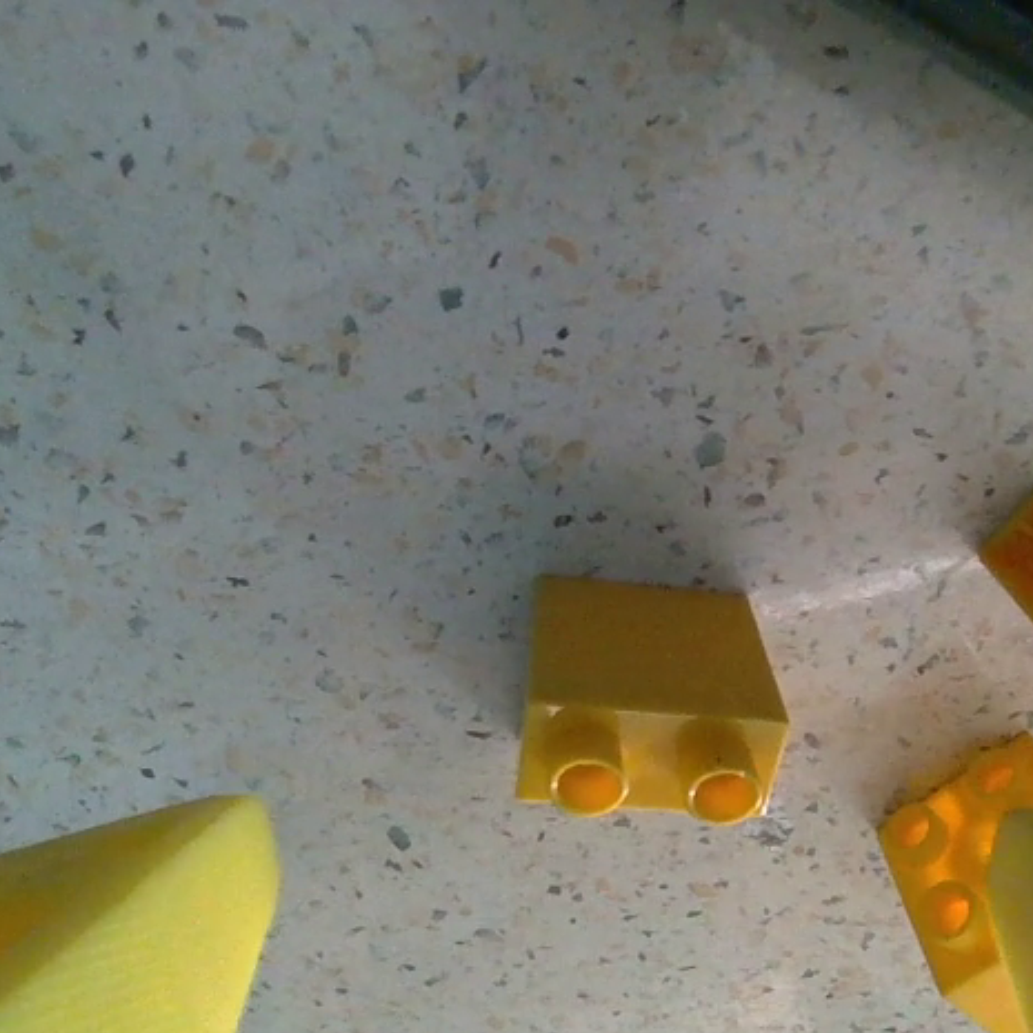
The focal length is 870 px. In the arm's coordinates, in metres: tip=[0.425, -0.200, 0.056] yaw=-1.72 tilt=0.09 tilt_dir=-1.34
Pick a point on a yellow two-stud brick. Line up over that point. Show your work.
Yellow two-stud brick: pixel (654, 703)
Spot straight below the gripper: (622, 779)
Gap right in the picture ≈ 0.005 m
Gap up in the picture ≈ 0.007 m
Picture right, in the arm's axes = (cos(yaw), sin(yaw)) = (cos(-1.72), sin(-1.72)) = (-0.149, -0.989)
Picture up, in the arm's axes = (-sin(yaw), cos(yaw)) = (0.989, -0.149)
Move = gap right × picture right + gap up × picture up = 0.005 × (-0.149, -0.989) + 0.007 × (0.989, -0.149) = (0.006, -0.006) m
Goal = tip + move = (0.425, -0.200) + (0.006, -0.006) = (0.431, -0.206) m
Distance to move = √(0.006² + (-0.006)²) = 0.008 m
Lined up before moving (within 0.02 m)? 0.008 < 0.02, so yes
